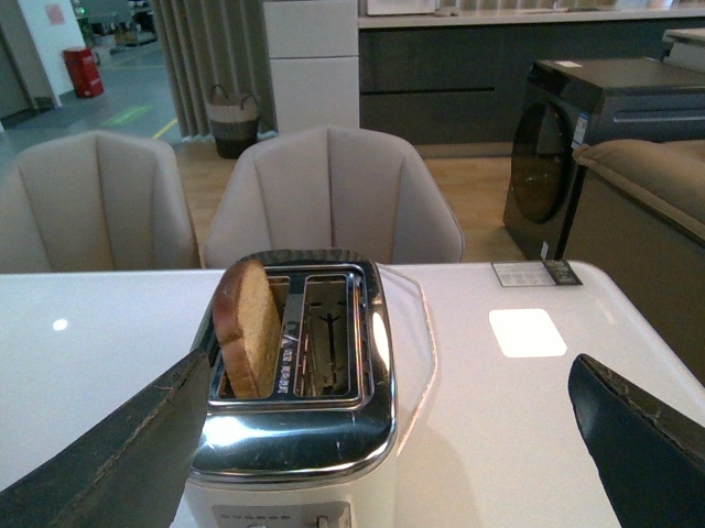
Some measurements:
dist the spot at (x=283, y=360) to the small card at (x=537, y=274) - 54.6 cm.
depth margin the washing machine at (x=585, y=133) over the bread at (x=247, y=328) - 122.8 cm.
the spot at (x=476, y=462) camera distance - 45.0 cm.
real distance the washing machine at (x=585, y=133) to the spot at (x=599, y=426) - 172.1 cm.
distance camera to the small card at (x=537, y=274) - 72.5 cm.
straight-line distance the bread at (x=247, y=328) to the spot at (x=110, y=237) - 81.9 cm.
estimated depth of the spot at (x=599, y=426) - 8.9 cm.
